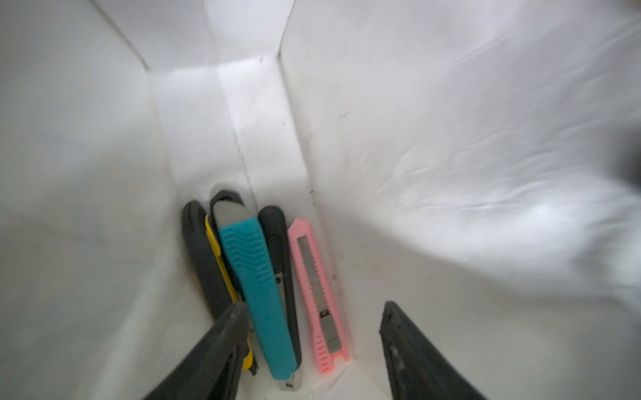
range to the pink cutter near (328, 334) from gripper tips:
15.1 centimetres
